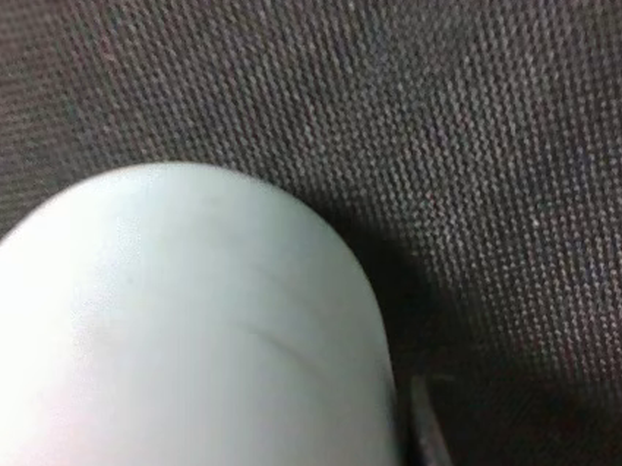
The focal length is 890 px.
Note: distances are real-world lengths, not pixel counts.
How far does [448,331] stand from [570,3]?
6.8 cm

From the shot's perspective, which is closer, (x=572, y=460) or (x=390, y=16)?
(x=390, y=16)

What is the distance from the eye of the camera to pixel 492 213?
16.9 centimetres

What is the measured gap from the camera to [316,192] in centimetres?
17.4

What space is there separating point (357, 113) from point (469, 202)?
0.089ft

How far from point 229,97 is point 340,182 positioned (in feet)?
0.087

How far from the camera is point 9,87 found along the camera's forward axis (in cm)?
17.7

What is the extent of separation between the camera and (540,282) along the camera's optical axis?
173 mm

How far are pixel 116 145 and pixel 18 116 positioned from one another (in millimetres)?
20

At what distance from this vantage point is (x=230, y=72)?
0.168 metres

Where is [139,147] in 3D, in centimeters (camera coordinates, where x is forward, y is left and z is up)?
(17.7, 3.3, 1.7)

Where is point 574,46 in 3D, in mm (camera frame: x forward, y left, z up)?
(156, -47, 33)

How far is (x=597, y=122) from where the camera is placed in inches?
6.30

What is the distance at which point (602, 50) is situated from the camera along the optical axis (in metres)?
0.155

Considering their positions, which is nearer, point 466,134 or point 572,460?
point 466,134

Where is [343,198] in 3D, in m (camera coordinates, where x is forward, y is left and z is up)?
(0.173, -0.006, 0.007)

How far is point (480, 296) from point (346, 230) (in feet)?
0.098

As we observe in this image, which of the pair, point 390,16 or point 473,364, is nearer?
point 390,16

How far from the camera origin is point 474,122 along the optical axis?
16.3 cm

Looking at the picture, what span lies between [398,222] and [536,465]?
61 mm

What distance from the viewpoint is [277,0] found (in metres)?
0.162
